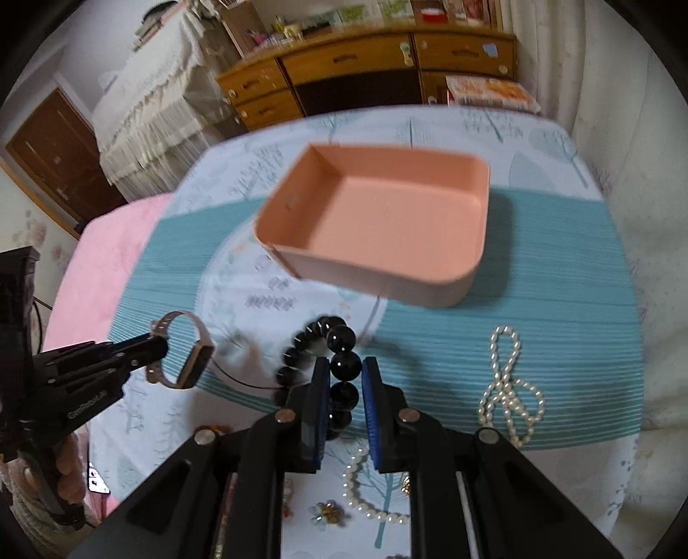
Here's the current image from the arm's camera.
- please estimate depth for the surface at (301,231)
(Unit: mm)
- 246 mm from the camera.
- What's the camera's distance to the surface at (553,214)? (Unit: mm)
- Depth: 185 mm.
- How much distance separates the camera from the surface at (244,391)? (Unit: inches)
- About 7.9 in from the camera.
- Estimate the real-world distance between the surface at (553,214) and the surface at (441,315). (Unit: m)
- About 0.160 m, straight-line.
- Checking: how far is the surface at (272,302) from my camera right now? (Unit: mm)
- Depth: 230 mm.
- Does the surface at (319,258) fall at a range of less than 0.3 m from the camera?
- Yep
